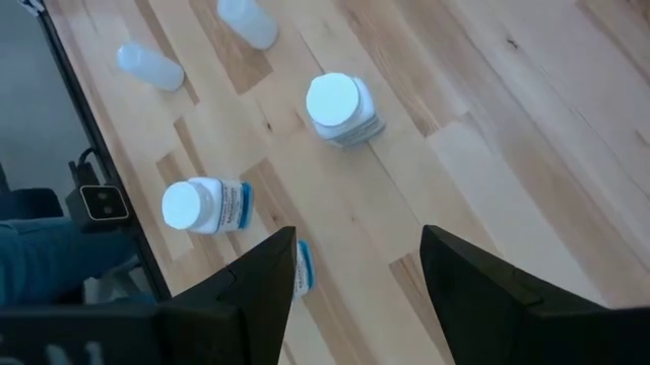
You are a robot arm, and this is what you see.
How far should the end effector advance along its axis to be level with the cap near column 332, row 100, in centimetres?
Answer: Close to 14.5 cm.
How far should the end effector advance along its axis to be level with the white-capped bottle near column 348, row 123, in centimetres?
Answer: Close to 14.3 cm.
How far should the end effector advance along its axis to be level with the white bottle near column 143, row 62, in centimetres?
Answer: Close to 25.3 cm.
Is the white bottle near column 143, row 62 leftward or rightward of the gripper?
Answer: left
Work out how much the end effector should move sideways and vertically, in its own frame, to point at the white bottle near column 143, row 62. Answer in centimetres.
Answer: Go 19.8 cm left and 5.7 cm up.
